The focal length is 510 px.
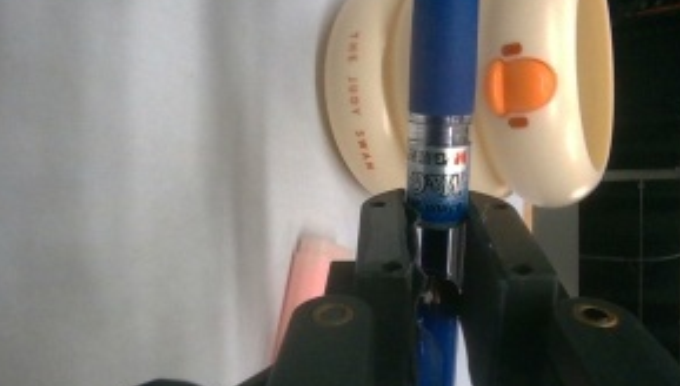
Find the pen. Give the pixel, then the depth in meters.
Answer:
(443, 43), 0.084 meters

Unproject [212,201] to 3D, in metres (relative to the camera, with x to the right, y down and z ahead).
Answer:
(-0.040, 0.003, 0.168)

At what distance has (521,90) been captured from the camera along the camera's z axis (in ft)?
0.505

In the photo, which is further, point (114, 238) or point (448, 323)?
point (114, 238)

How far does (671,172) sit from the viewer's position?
4.672 ft

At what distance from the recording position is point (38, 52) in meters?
0.129

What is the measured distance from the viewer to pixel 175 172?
15.7 centimetres

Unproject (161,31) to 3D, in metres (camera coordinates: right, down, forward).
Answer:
(-0.052, -0.047, 0.155)

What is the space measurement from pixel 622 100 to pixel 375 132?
168.8 cm

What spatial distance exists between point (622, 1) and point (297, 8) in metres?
1.944

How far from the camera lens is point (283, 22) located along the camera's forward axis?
0.196 m

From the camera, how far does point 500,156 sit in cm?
17.3

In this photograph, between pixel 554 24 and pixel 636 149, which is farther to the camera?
pixel 636 149

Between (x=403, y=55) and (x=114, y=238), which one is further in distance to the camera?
(x=403, y=55)

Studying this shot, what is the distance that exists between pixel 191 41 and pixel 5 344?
3.79 inches

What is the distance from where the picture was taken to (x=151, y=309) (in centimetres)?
15.0

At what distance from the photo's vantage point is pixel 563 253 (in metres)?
1.690

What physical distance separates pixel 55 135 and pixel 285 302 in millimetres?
96
